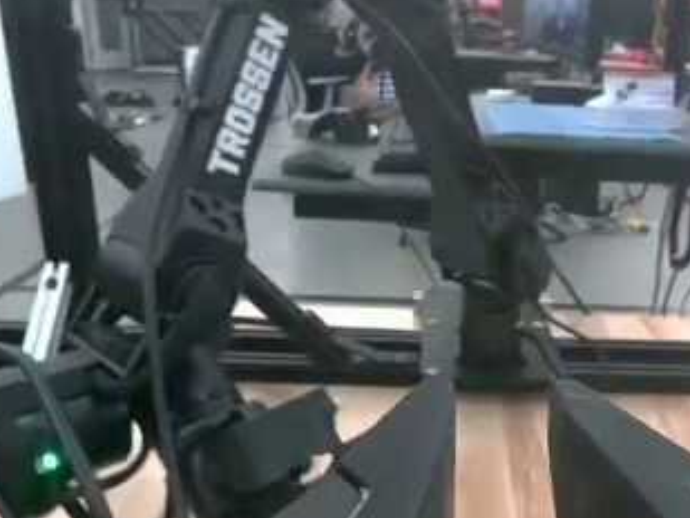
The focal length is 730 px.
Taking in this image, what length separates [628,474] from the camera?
0.230ft

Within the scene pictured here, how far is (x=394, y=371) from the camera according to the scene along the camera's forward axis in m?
0.642

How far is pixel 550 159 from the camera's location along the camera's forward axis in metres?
1.051

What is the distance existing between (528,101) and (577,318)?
2.253 ft

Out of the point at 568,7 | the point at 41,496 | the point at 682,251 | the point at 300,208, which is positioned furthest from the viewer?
the point at 682,251

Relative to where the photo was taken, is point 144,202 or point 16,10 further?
point 16,10

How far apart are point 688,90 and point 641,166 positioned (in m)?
0.254

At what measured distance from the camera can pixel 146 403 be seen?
0.397 metres

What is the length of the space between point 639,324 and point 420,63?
1.372 ft

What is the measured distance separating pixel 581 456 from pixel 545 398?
56.0cm

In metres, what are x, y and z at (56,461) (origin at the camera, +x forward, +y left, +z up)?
(0.368, 0.139, -0.099)

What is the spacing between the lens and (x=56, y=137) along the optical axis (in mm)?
604

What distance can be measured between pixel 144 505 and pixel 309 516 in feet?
1.551

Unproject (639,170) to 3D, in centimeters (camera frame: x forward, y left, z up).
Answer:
(103.5, -43.8, 13.2)

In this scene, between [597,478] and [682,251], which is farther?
[682,251]

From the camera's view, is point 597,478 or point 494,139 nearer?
point 597,478

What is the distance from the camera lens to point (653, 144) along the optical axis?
3.380 feet

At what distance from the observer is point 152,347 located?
38.5 centimetres

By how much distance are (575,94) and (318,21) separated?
938mm

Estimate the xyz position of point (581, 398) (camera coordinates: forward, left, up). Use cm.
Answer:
(9.3, -3.1, -1.9)

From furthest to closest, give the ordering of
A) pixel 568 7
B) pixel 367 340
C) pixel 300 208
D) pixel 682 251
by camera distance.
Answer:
pixel 682 251
pixel 300 208
pixel 568 7
pixel 367 340

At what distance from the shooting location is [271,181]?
113.0 centimetres

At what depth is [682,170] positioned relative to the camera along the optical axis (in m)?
1.024
